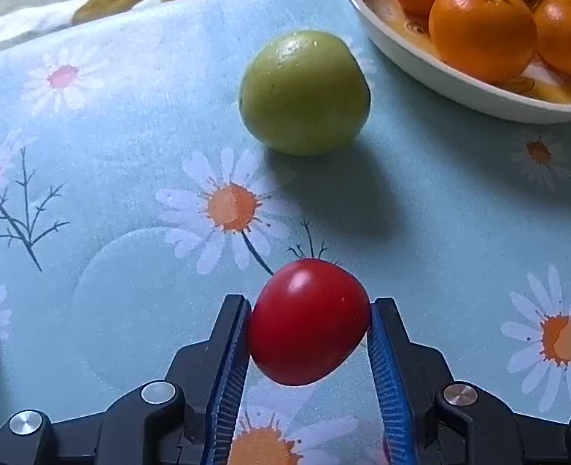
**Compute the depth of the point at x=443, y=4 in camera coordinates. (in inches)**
7.8 in

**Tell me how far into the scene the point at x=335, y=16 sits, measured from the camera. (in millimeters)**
253 mm

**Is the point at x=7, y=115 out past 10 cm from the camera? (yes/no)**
Yes

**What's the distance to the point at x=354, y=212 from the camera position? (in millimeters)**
191 mm

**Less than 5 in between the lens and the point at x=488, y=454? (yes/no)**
Yes

